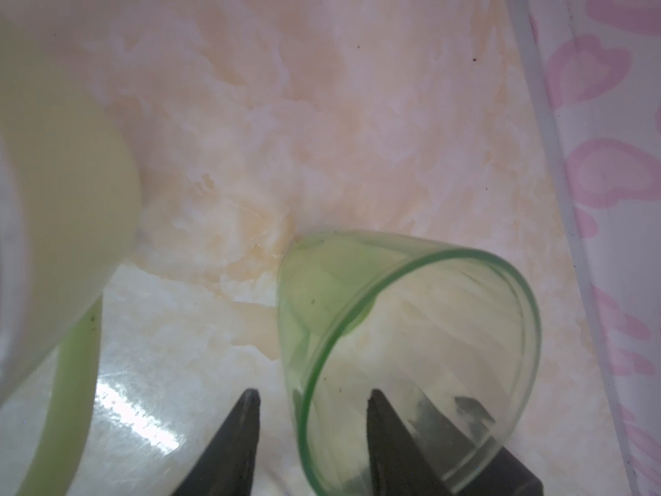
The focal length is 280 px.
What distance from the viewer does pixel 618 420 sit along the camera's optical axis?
0.371 meters

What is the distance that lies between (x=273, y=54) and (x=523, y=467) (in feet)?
0.797

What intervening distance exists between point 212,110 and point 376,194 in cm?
9.6

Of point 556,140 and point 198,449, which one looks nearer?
point 198,449

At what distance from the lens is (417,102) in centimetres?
16.2

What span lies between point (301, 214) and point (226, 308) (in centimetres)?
6.3

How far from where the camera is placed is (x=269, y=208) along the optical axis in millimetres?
143

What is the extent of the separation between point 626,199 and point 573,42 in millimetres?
116

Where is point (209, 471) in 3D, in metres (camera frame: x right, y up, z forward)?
(-0.027, -0.047, 0.060)

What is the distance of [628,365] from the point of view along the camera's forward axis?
32.5 centimetres

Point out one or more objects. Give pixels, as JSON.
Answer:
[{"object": "green tumbler", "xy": [397, 309]}, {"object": "pale-green mug", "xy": [66, 172]}]

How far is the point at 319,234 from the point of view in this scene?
0.154m

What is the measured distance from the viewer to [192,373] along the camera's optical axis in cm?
14.7

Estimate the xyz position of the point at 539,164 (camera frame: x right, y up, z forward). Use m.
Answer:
(0.148, 0.056, 0.208)

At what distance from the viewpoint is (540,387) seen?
272 millimetres

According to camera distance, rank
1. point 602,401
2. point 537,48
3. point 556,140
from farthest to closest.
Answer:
point 602,401 → point 556,140 → point 537,48

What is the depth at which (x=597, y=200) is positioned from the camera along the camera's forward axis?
0.794ft

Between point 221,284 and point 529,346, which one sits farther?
point 221,284
